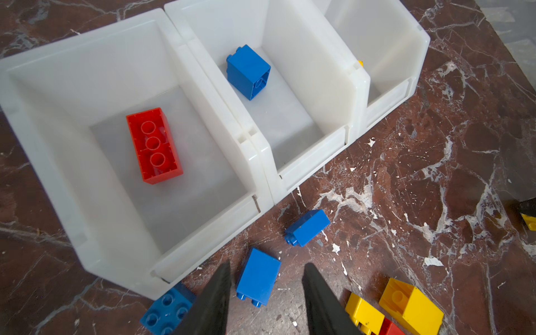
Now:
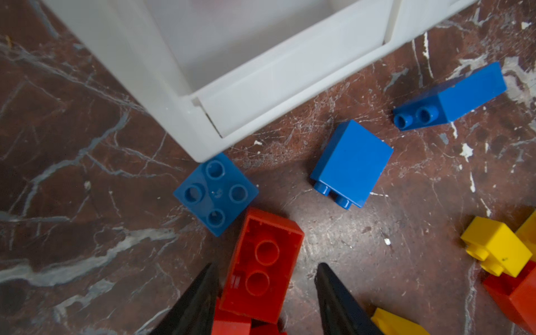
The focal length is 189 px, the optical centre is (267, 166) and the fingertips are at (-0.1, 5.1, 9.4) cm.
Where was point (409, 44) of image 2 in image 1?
[289, 193]
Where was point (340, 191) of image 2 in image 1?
[251, 296]
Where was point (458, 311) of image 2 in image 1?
out of view
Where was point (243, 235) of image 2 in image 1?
out of view
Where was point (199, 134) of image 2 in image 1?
[155, 288]
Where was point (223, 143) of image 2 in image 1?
[171, 285]
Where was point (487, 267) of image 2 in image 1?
[361, 330]
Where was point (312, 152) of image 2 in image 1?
[236, 267]
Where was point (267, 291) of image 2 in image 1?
out of view
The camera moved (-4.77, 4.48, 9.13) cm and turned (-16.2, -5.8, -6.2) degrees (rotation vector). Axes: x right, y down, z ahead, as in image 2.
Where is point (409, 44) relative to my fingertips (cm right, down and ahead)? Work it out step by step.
Match in image 1: (289, 193)
Lens distortion: small
Without the rotation = (289, 193) rotated by (16.2, 5.8, 6.2) degrees = (309, 143)
Parallax in x = 309 − 409 = -100 px
Pixels from centre = 309 − 267 = 42 px
Depth = (focal length × move right − pixels from centre × move ahead) ÷ parallax = (189 × (-4.77) − 42 × 9.13) ÷ (-100) = (-901.53 − 383.46) ÷ (-100) = -1284.99 ÷ (-100) = 12.8 cm
Right of the camera ≈ 9.6 cm
Down from the camera ≈ -7.7 cm
Offset = (right, down, depth) − fingertips = (9.6, -7.7, 12.8) − (-0.1, 5.1, 9.4) = (9.7, -12.8, 3.4) cm
Between the fingers? no
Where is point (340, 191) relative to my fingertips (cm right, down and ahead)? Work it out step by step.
Match in image 1: (251, 296)
Lens distortion: small
Without the rotation = (251, 296) rotated by (16.2, 5.8, 6.2) degrees = (262, 227)
Parallax in x = 262 − 340 = -78 px
Pixels from centre = 262 − 267 = -5 px
Depth = (focal length × move right − pixels from centre × move ahead) ÷ parallax = (189 × (-4.77) − (-5) × 9.13) ÷ (-78) = (-901.53 − (-45.65)) ÷ (-78) = -855.88 ÷ (-78) = 11.0 cm
Right of the camera = (x − centre x) × depth ÷ focal length = (340 − 267) × 11.0 ÷ 189 = 4.2 cm
Down from the camera = (y − centre y) × depth ÷ focal length = (191 − 166) × 11.0 ÷ 189 = 1.5 cm
Offset = (right, down, depth) − fingertips = (4.2, 1.5, 11.0) − (-0.1, 5.1, 9.4) = (4.3, -3.6, 1.6) cm
Between the fingers? no
